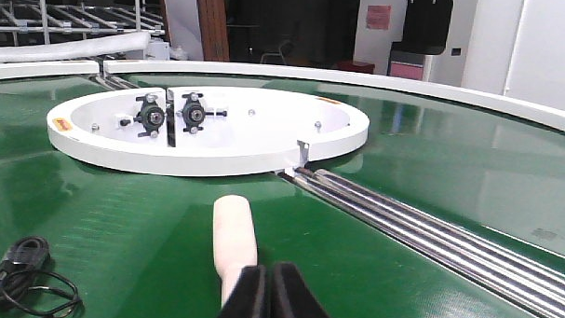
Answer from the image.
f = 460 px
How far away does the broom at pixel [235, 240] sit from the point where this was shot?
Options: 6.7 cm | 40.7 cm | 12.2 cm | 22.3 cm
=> 40.7 cm
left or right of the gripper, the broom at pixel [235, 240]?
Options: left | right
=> left
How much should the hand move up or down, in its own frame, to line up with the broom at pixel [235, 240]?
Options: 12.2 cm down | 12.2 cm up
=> 12.2 cm down
